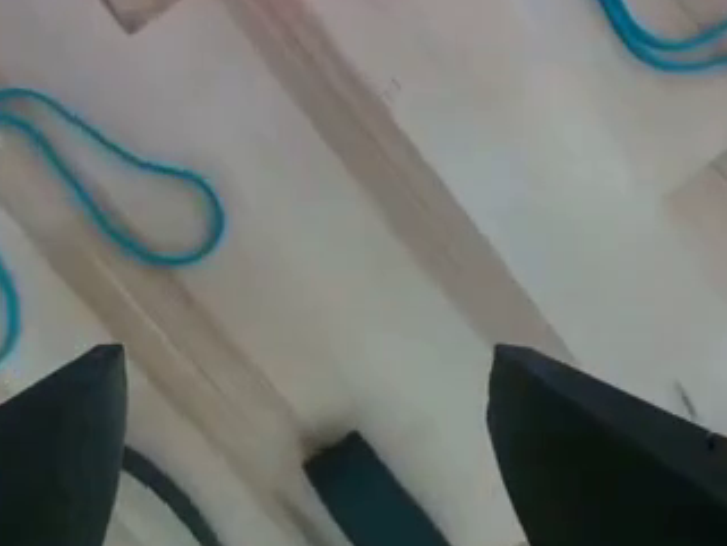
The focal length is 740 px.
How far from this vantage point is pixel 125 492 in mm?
206

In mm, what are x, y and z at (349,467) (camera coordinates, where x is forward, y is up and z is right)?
(211, -55, -5)

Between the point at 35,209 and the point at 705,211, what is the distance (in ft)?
0.632

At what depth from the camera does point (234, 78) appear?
200 mm

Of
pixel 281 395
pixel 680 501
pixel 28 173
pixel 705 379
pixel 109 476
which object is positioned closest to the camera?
pixel 680 501

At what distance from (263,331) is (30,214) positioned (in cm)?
7.3

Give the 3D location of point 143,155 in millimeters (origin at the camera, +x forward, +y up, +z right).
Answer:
(198, 33, -61)

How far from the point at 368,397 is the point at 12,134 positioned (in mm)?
125

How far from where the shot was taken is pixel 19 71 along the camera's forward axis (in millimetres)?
189

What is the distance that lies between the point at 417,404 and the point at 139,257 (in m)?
0.091

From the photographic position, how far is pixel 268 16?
200 millimetres

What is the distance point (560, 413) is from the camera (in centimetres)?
9.1

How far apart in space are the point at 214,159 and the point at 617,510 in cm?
14.9

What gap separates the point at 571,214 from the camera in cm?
22.3

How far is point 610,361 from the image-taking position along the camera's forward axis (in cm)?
23.0

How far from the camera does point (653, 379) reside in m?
0.233

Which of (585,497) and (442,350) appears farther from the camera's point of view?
(442,350)

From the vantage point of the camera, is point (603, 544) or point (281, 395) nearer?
point (603, 544)

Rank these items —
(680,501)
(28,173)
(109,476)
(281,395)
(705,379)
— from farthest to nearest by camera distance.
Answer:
(705,379) → (281,395) → (28,173) → (109,476) → (680,501)

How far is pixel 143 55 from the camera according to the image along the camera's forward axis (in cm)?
19.5

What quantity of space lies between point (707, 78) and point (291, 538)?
0.589ft

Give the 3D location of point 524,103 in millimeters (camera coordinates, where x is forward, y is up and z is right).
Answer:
(217, 48, 44)

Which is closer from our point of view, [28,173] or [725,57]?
[28,173]
